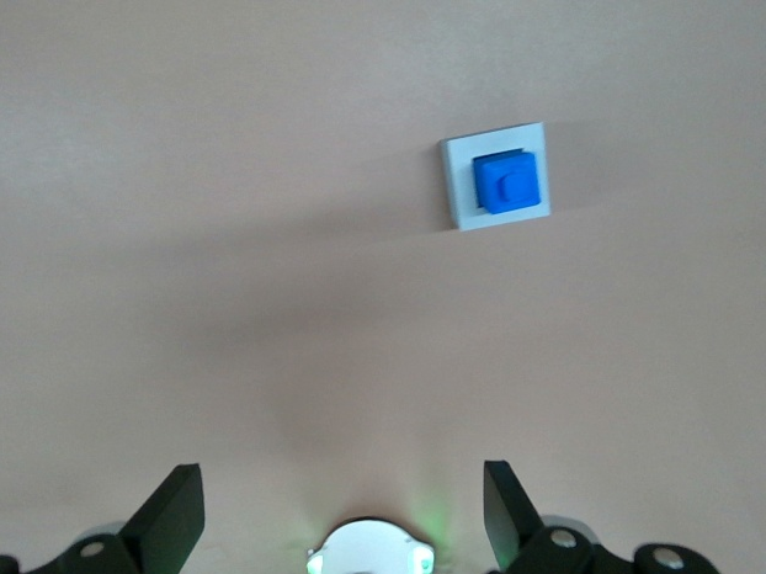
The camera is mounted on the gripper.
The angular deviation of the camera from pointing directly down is 17 degrees.
